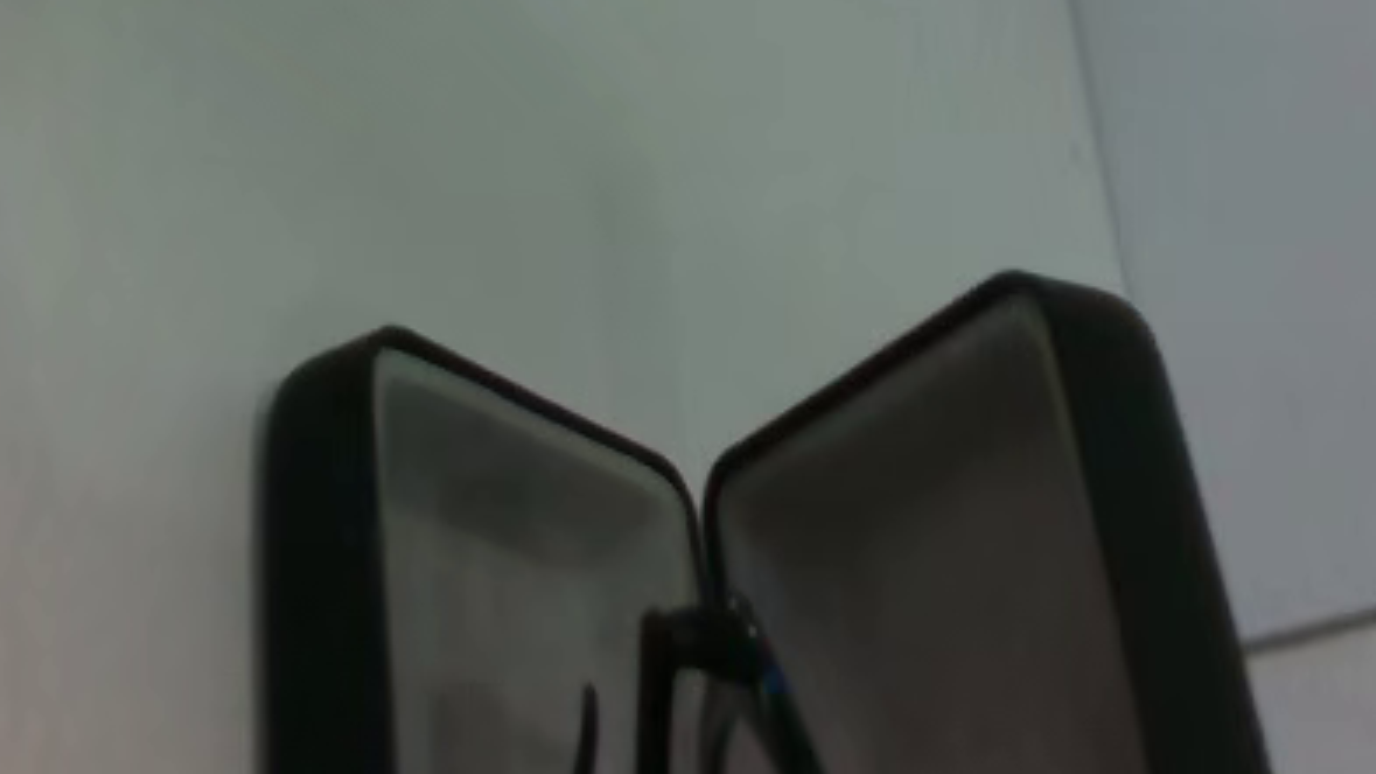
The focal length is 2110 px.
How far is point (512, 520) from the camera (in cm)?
24.4
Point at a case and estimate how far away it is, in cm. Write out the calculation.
Pixel: (919, 674)
Endpoints: (264, 597), (1223, 597)
Apparent size = 1223 - 264 = 959 px
Real size ~ 9.5 cm
Depth = focal length * real size / apparent size = 2110 * 9.5 / 959 = 20.9 cm
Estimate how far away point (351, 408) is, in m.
0.223
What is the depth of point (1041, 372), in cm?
22.0
